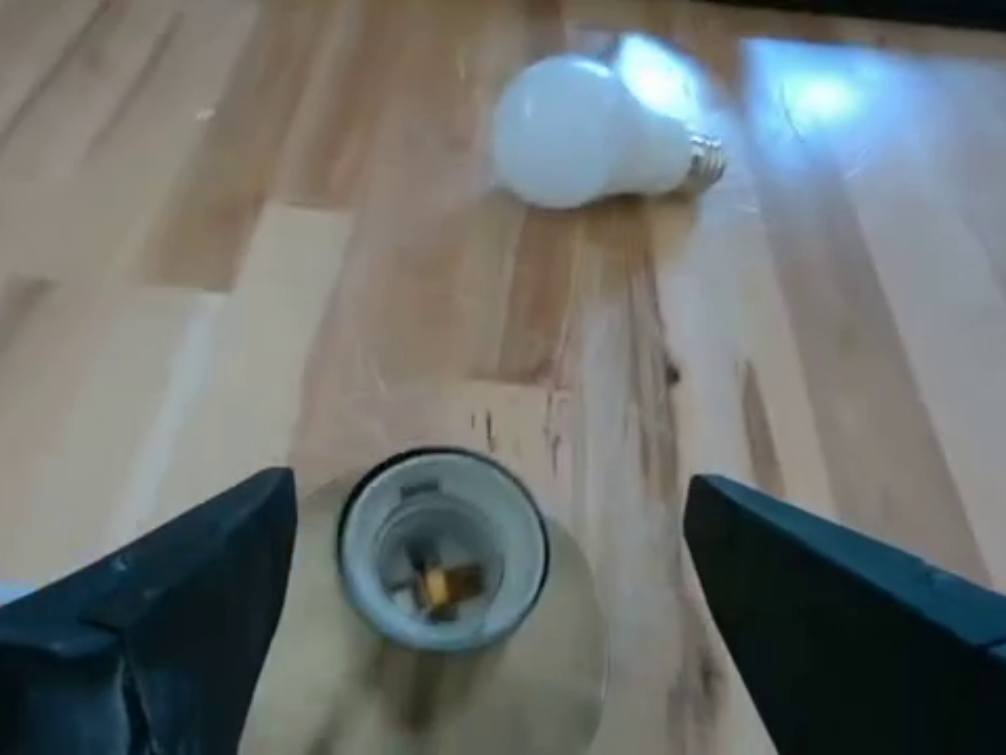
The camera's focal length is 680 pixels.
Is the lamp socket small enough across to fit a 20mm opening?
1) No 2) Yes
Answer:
1
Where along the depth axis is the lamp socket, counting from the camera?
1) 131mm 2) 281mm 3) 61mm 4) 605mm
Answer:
1
